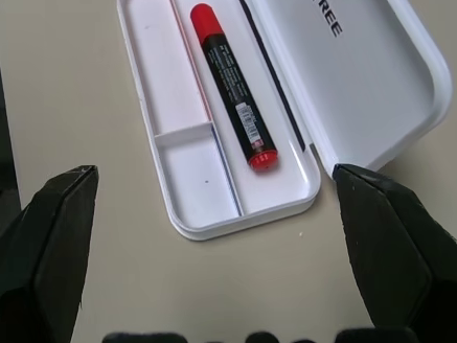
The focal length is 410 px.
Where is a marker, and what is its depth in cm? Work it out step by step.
Location: (258, 149)
Opposite edges: (219, 92), (245, 81)
Apparent size = √((245 − 219)² + (92 − 81)²) = 28 px
Actual size ≈ 1.7 cm
Distance from the camera = focal length × actual size / apparent size = 410 × 1.7 / 28 = 24.9 cm
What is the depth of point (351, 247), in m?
0.11
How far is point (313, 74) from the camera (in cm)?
23.8
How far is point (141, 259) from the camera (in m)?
0.23
